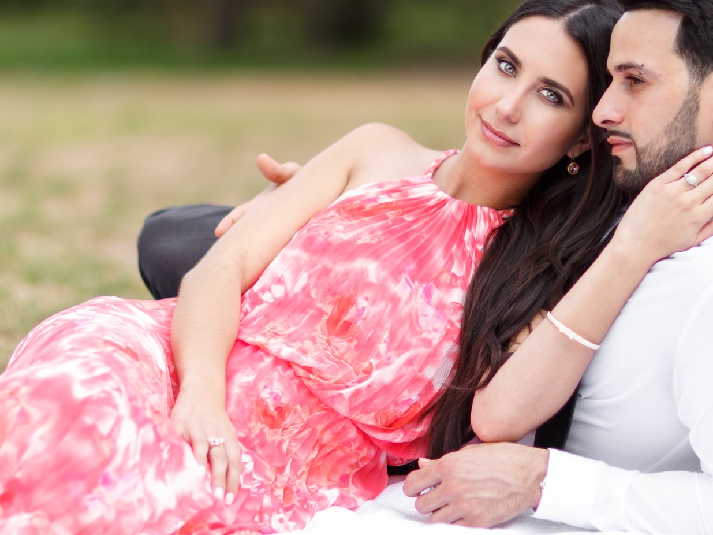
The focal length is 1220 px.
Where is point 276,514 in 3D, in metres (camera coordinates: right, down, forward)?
(-0.19, 0.60, 2.99)

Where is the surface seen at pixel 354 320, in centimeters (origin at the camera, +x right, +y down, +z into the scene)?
(-1, 13, 307)

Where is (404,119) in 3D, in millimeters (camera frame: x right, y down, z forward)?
(491, -1510, 12405)

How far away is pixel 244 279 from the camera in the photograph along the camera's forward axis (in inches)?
125

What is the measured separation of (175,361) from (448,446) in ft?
2.36

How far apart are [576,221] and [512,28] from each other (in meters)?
0.53

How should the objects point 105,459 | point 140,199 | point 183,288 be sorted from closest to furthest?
1. point 105,459
2. point 183,288
3. point 140,199

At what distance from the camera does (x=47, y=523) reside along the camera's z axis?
8.63 ft

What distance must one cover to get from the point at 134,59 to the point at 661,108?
17.4 metres

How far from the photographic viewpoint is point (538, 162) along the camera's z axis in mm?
3072

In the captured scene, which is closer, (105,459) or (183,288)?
(105,459)

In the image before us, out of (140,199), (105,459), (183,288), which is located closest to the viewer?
(105,459)

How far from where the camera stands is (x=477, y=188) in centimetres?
319

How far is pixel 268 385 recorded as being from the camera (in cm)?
304

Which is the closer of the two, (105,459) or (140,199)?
(105,459)

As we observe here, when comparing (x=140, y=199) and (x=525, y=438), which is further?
(x=140, y=199)

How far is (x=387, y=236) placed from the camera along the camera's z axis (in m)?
3.11

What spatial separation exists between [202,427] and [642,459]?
1.08 metres

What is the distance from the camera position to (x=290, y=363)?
121 inches

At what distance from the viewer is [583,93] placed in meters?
3.04

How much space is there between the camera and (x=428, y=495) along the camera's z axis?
2.97 m

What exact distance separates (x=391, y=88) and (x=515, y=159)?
13.1 meters

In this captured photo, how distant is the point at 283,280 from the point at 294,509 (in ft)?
1.88
